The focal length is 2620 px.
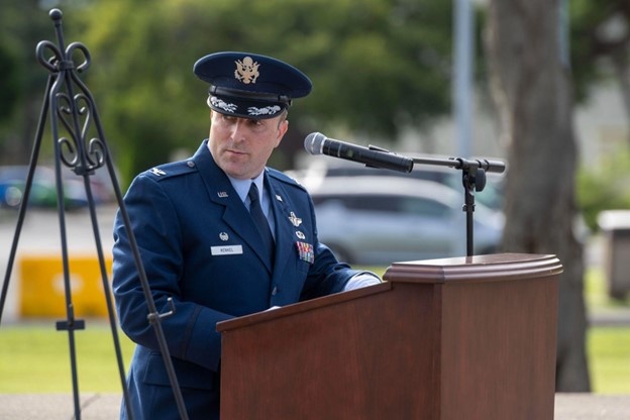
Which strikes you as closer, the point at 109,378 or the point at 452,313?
the point at 452,313

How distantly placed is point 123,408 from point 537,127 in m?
14.0

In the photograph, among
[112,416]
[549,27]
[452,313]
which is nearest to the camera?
[452,313]

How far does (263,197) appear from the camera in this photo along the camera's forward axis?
7.16m

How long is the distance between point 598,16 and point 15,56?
16446 mm

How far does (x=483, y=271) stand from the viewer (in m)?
5.43

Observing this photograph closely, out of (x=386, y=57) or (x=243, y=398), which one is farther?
(x=386, y=57)

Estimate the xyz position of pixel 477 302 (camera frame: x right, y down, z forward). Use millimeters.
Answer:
(335, 191, 5414)

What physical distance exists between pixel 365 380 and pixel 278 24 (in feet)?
228

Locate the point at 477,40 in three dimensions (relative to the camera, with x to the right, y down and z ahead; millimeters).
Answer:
(4651, -4854, 75125)

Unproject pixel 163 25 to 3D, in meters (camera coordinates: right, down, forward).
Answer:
(-4.45, -5.40, 76.69)

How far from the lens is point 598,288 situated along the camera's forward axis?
4072cm

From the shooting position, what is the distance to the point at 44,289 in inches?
1212

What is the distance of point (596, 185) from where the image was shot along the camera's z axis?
71.8 meters

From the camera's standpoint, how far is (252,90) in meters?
6.74

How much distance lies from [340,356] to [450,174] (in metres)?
42.0

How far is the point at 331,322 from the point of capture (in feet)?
18.2

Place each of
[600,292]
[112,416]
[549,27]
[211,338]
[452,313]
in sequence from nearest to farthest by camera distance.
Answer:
[452,313] < [211,338] < [112,416] < [549,27] < [600,292]

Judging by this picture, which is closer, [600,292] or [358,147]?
[358,147]

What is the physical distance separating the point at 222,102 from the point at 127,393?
3.96ft

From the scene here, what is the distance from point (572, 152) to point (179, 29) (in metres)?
56.2

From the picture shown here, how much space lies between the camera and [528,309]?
5746mm

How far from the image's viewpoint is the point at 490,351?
552 centimetres
